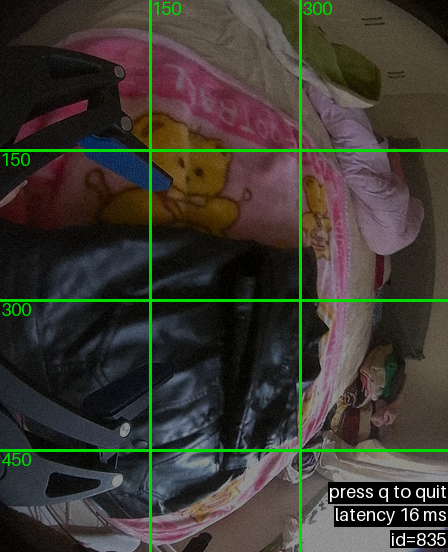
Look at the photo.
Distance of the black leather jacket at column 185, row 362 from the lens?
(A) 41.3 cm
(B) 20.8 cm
B
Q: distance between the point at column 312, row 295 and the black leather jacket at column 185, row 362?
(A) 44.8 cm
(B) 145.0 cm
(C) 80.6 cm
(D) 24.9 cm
D
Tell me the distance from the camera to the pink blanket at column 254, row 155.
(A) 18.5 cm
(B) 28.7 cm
B
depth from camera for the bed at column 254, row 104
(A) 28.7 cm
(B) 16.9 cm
A
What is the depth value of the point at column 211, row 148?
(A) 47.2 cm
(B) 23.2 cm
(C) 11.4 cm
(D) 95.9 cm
B
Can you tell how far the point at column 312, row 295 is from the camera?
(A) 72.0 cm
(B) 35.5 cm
B
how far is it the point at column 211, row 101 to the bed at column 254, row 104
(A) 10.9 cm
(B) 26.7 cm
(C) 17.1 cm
A
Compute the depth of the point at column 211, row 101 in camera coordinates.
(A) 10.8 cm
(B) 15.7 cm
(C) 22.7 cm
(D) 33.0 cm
C
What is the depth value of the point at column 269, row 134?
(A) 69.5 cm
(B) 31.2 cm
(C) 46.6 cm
B
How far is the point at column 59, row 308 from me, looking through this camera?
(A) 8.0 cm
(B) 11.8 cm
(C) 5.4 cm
B
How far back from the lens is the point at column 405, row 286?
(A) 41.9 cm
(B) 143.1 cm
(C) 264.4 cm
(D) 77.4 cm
B
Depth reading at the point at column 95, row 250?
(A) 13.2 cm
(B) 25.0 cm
A
